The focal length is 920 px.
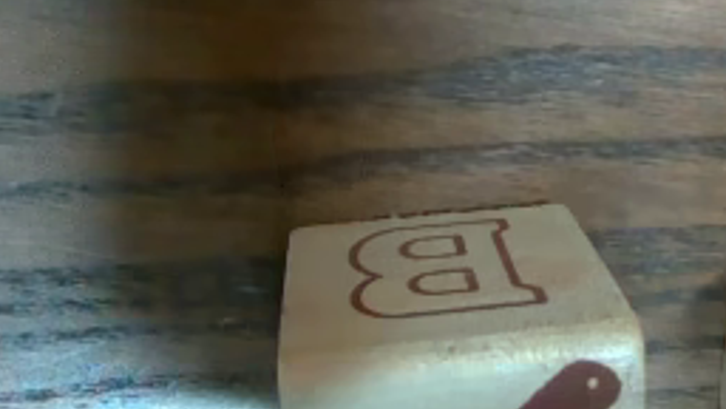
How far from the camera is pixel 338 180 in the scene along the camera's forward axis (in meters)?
0.103

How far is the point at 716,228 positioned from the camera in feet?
0.353

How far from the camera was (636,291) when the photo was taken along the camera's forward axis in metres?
0.110

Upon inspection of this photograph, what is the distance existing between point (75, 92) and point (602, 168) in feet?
0.191

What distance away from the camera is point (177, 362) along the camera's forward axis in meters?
0.110

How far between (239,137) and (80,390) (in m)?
0.036

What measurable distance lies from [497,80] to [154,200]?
40 mm

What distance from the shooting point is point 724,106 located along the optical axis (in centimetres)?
10.2

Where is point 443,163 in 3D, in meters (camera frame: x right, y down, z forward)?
(0.009, -0.005, 0.103)

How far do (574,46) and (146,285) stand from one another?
5.5 cm

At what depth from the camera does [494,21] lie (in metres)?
0.098

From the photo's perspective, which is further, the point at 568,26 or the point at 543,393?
the point at 568,26

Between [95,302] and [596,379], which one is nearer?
[596,379]

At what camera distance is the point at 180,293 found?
0.107m

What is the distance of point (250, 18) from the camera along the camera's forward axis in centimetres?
9.7

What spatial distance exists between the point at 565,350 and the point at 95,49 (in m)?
0.056

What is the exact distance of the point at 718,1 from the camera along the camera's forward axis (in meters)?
0.098

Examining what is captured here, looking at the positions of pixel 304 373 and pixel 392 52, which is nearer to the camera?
pixel 304 373

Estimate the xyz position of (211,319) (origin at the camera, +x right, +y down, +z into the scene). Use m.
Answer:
(-0.017, 0.013, 0.108)

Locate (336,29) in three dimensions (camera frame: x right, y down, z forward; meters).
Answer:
(-0.003, -0.018, 0.097)
